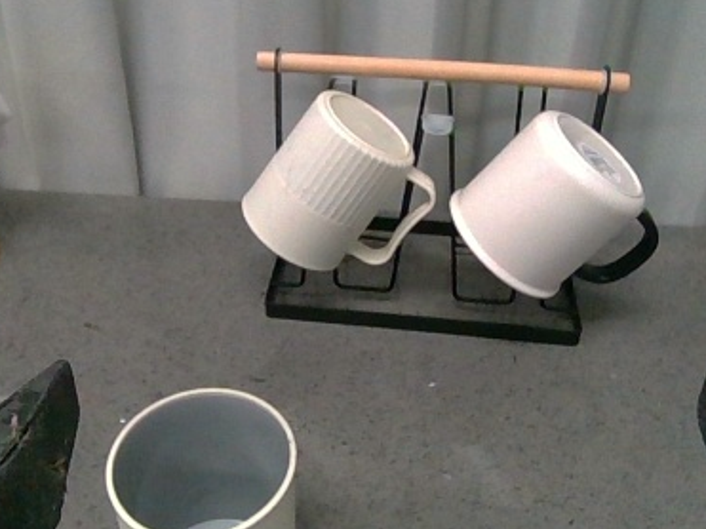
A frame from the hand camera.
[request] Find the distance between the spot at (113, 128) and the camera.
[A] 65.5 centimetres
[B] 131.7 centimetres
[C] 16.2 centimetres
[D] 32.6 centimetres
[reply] A
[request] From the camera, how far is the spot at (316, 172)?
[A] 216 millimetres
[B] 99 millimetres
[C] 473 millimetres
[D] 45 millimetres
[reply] C
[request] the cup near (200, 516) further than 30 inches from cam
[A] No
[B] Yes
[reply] A
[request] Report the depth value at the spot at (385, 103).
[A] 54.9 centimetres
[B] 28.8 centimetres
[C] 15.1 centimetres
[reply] A
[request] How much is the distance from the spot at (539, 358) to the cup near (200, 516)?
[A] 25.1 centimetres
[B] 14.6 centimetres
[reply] A
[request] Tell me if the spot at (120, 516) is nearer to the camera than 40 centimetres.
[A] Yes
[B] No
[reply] A
